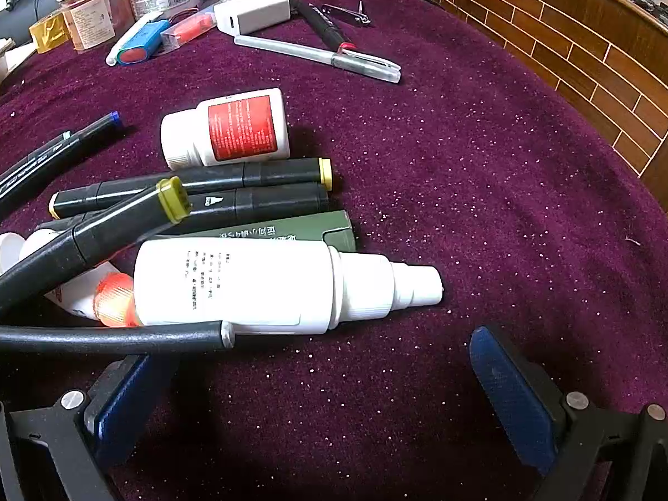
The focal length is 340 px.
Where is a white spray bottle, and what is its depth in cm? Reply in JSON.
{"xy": [277, 285], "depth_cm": 9.4}
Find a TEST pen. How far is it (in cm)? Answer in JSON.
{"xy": [94, 338], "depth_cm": 8.0}
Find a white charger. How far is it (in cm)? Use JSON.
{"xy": [252, 12], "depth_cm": 24.6}
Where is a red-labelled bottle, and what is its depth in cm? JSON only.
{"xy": [227, 127], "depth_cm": 13.5}
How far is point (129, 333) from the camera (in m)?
0.082
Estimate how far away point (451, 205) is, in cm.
14.6
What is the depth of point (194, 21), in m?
0.265
